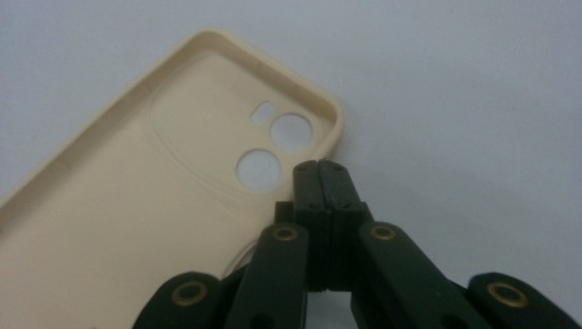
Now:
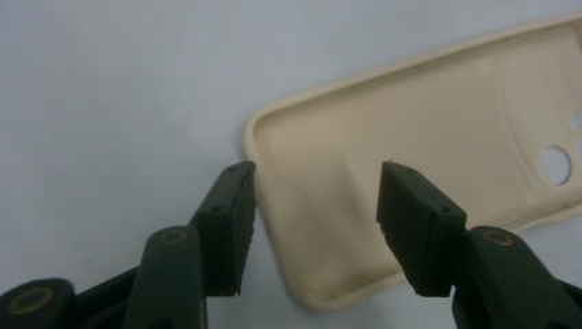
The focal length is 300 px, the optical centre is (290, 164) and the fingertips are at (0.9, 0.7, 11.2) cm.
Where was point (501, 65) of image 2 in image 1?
[152, 119]
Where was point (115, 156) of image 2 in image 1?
out of view
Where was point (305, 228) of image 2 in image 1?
out of view
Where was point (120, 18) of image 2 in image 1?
out of view
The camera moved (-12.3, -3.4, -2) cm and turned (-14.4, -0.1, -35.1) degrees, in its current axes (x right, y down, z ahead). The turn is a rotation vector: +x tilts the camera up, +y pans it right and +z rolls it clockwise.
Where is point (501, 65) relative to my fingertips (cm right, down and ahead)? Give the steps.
In image 1: (152, 119)
Lens distortion: small
Without the rotation = (152, 119) rotated by (14.4, 0.1, 35.1) degrees = (218, -40)
Shift in x = 218 - 501 = -283 px
Pixels from centre = 218 - 290 = -72 px
Depth = (focal length × move right - pixels from centre × move ahead) / shift = (300 × (-12.3) - (-72) × (-2)) / (-283) = (-3690 - 144) / (-283) = -3834 / (-283) = 13.5 cm
Right of the camera = (x - centre x) × depth / focal length = (501 - 290) × 13.5 / 300 = 9.5 cm
Down from the camera = (y - centre y) × depth / focal length = (65 - 164) × 13.5 / 300 = -4.5 cm
Offset = (right, down, depth) - fingertips = (9.5, -4.5, 13.5) - (0.9, 0.7, 11.2) = (8.6, -5.2, 2.3) cm
If I closed now, would that point be between the fingertips? no
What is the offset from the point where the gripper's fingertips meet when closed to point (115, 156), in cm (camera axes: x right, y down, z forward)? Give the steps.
In image 1: out of view, so can't triangulate
Depth ≈ 11.9 cm
Right of the camera = (x - centre x) × depth / focal length = (115 - 290) × 11.9 / 300 = -6.9 cm
Down from the camera = (y - centre y) × depth / focal length = (156 - 164) × 11.9 / 300 = -0.3 cm
Offset = (right, down, depth) - fingertips = (-6.9, -0.3, 11.9) - (0.9, 0.7, 11.2) = (-7.8, -1.0, 0.7) cm
If I closed now, would that point be between the fingertips? no
